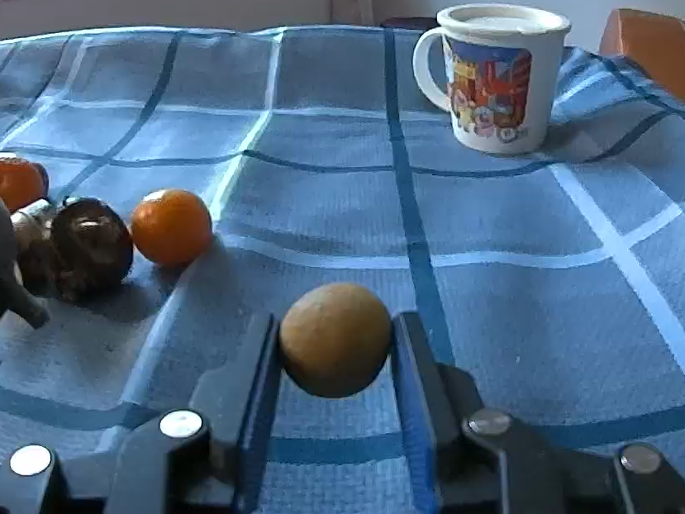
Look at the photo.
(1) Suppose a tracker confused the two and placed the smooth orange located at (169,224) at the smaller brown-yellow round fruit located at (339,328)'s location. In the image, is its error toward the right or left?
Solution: Right.
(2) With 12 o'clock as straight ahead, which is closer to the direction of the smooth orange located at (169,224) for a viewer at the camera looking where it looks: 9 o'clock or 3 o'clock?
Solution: 9 o'clock.
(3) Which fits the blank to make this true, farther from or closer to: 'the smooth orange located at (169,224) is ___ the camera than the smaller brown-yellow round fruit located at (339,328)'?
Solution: Farther from.
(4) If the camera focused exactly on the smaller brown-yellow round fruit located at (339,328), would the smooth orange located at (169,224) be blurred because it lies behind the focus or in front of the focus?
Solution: Behind the focus.
